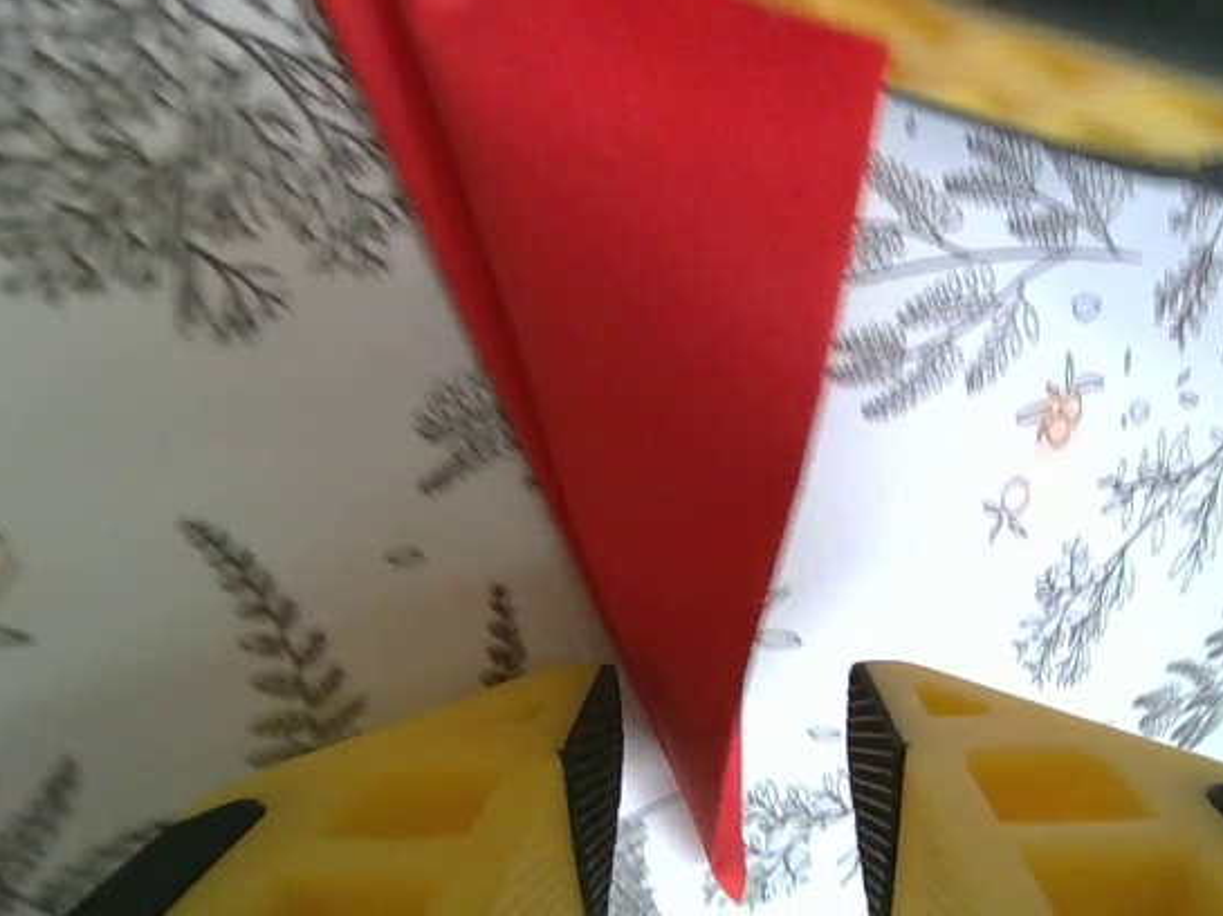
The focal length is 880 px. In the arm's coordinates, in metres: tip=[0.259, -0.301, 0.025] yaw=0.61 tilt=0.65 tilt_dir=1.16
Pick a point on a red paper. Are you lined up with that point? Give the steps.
Red paper: at (629, 147)
Going straight down, the gripper lands at: (735, 698)
Error right in the image ≈ -0.014 m
Error up in the image ≈ 0.056 m
Image right, in the arm's axes = (cos(yaw), sin(yaw)) = (cos(0.61), sin(0.61)) = (0.820, 0.573)
Image up, in the arm's axes = (-sin(yaw), cos(yaw)) = (-0.573, 0.820)
Move = error right · image right + error up · image up = -0.014 · (0.820, 0.573) + 0.056 · (-0.573, 0.820) = (-0.044, 0.038) m
Goal = tip + move = (0.259, -0.301) + (-0.044, 0.038) = (0.215, -0.263) m
Length of the move = √((-0.044)² + 0.038²) = 0.058 m
Lined up (within 0.02 m)? 0.058 ≥ 0.02, so no
